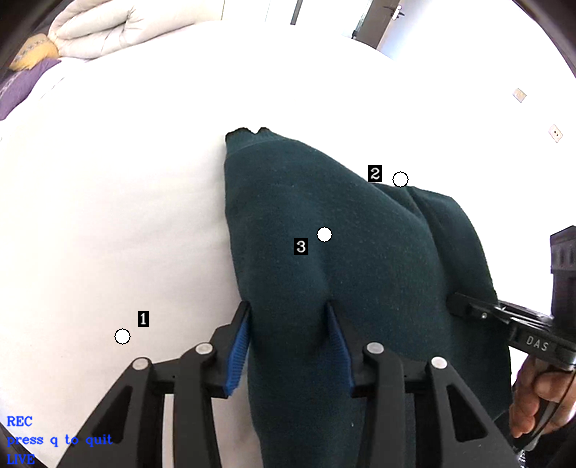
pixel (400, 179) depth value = 0.258 meters
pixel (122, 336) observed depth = 0.118 meters
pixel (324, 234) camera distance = 0.151 meters
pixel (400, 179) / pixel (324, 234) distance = 0.177 meters
